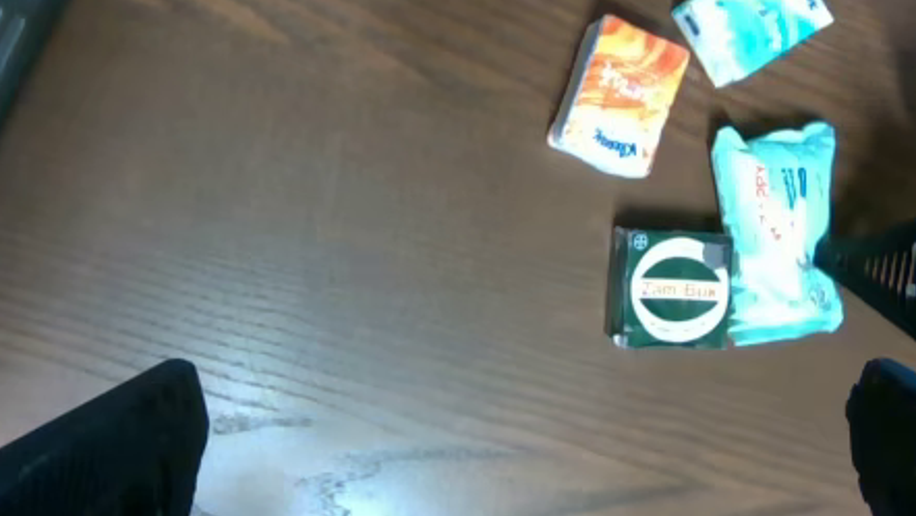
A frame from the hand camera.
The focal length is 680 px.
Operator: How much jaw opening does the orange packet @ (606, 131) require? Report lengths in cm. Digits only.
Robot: 5.5
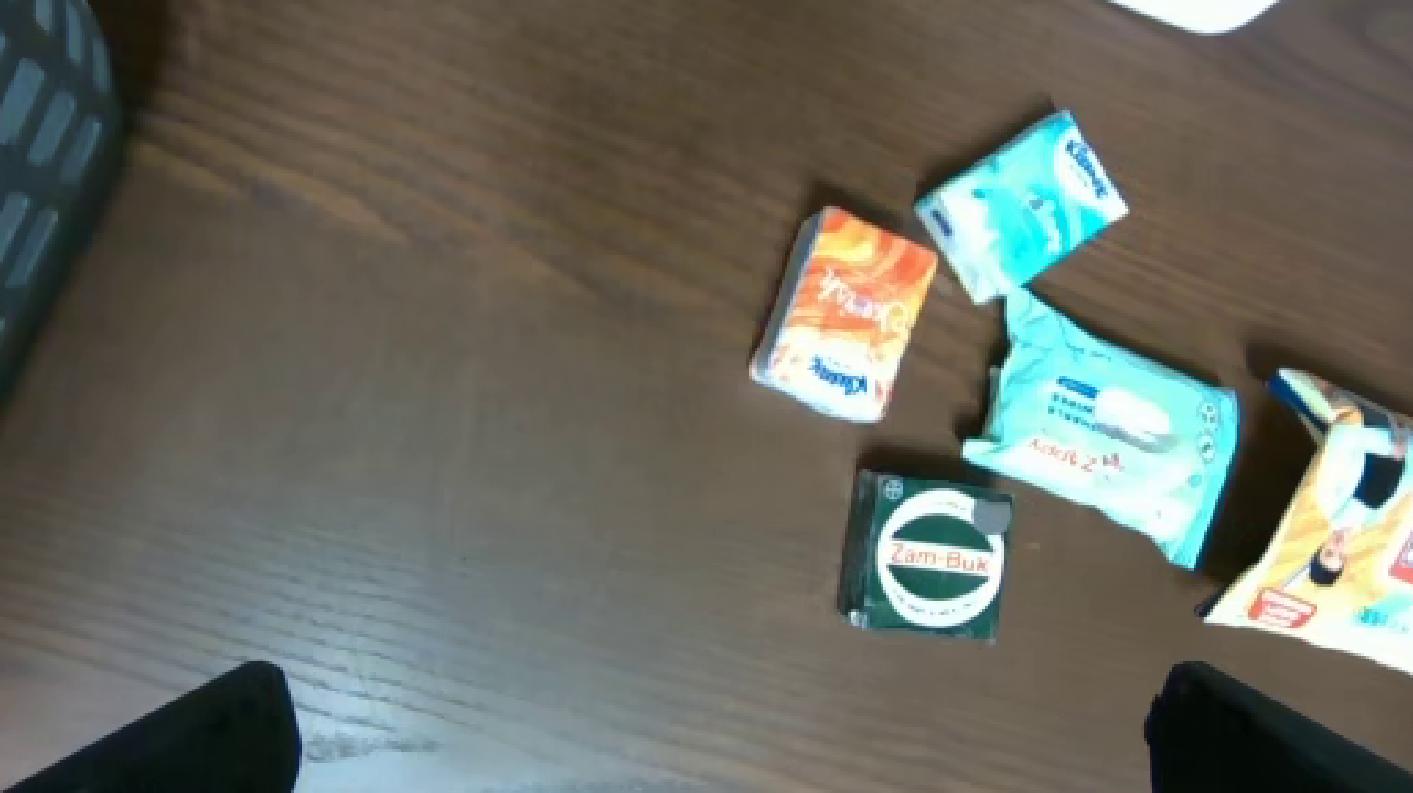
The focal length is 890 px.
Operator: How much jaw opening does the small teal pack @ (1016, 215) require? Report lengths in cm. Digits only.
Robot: 5.0
